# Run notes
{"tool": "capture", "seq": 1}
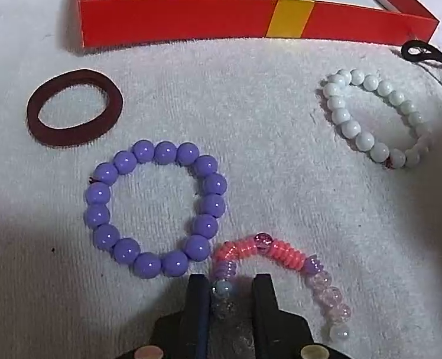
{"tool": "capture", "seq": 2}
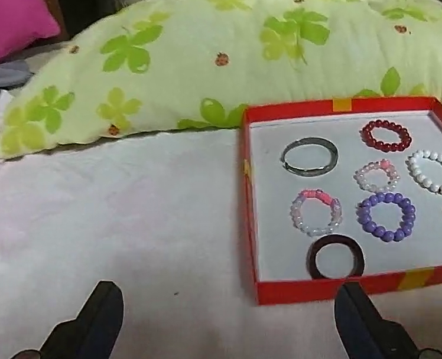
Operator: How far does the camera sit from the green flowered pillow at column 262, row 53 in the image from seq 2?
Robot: That's 45 cm.
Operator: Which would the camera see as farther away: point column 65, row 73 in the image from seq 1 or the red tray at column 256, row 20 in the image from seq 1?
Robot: Looks like the red tray at column 256, row 20 in the image from seq 1.
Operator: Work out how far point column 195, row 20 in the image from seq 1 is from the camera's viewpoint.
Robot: 20 cm.
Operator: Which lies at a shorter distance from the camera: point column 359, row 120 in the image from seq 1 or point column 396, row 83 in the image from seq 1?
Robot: That would be point column 359, row 120 in the image from seq 1.
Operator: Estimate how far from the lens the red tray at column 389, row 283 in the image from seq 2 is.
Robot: Depth: 25 cm.
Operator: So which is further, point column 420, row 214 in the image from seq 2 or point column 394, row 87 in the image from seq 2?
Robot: Point column 394, row 87 in the image from seq 2, it's more distant.
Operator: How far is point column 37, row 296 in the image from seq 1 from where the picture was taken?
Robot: About 11 cm.
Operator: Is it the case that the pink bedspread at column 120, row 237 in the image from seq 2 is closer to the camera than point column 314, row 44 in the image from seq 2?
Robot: yep
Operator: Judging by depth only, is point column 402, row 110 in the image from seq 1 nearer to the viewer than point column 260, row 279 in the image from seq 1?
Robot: nope
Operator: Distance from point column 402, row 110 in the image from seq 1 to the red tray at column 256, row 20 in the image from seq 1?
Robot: Roughly 10 cm.
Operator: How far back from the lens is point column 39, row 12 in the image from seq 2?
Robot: Approximately 64 cm.
